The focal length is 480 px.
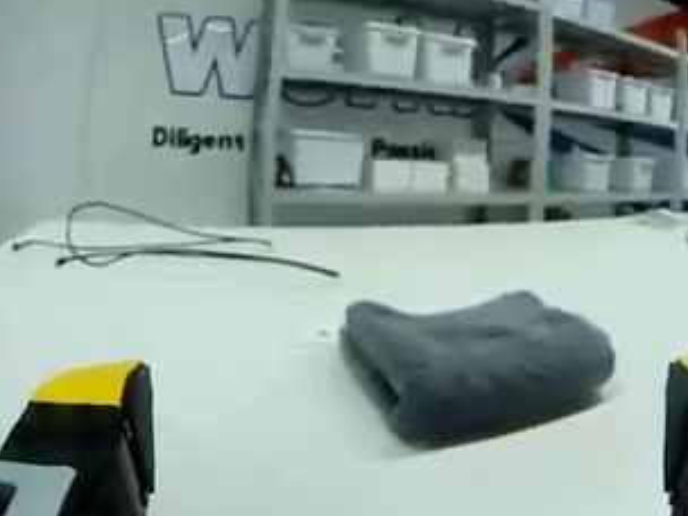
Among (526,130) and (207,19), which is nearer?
(207,19)

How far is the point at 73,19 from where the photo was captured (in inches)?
82.24

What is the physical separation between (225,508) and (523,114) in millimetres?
3258

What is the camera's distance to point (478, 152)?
2810 mm

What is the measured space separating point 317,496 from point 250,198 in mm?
2471

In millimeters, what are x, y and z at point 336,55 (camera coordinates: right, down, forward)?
(-56, -1025, 2296)

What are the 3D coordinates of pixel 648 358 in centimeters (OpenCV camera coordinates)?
(29.9, 11.8, 40.9)

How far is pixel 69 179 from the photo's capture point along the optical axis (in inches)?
89.74

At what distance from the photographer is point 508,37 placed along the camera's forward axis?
2834mm

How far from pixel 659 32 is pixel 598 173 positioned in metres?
1.817

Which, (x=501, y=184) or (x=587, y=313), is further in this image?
(x=501, y=184)

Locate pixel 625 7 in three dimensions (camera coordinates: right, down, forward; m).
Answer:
(2.418, -2.074, 3.182)

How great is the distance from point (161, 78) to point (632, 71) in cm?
360.5

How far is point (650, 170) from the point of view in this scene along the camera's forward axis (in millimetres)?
3089

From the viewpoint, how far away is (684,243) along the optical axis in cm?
95.4

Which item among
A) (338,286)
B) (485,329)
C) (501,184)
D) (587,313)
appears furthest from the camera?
(501,184)

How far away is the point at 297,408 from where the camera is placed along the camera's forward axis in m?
0.354

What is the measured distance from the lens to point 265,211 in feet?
7.312

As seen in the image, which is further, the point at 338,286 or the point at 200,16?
the point at 200,16

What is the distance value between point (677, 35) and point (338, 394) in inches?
159.31

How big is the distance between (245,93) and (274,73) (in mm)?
576

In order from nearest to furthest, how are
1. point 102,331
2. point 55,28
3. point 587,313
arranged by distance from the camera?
point 102,331
point 587,313
point 55,28

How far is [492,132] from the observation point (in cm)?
298.8
